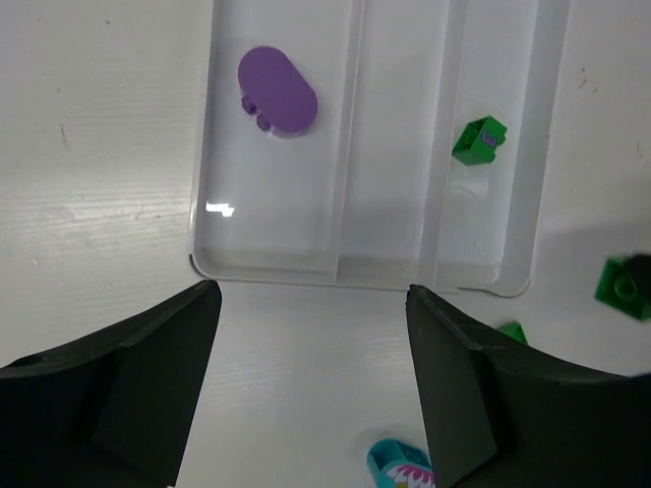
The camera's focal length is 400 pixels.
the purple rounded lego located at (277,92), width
2.5 in
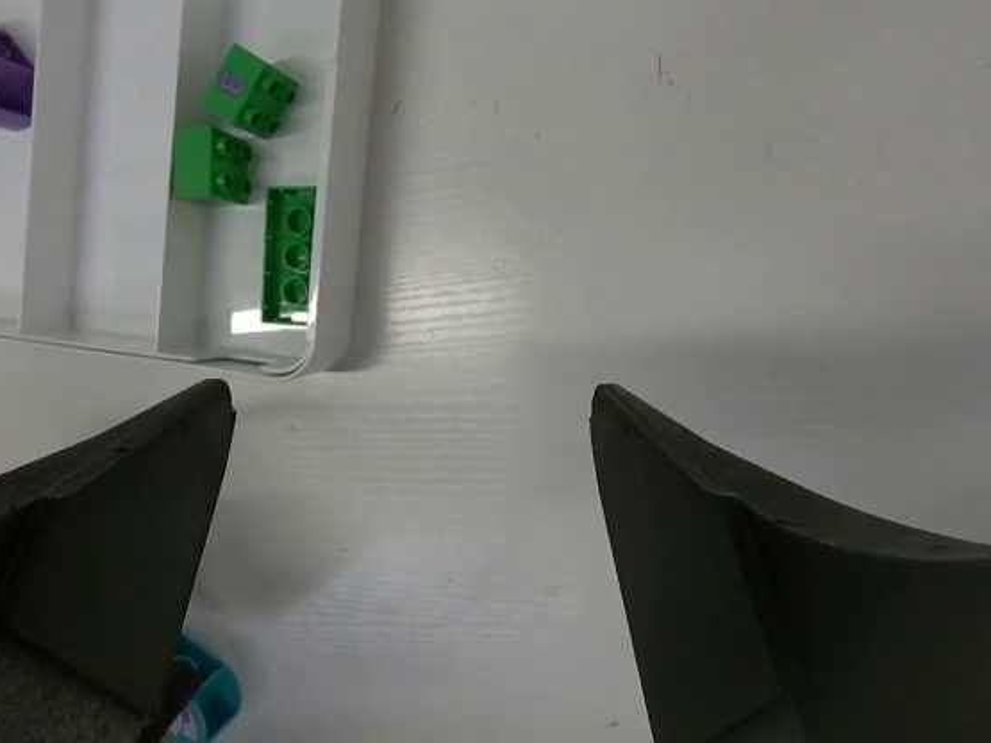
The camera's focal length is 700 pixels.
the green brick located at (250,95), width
1.4 in
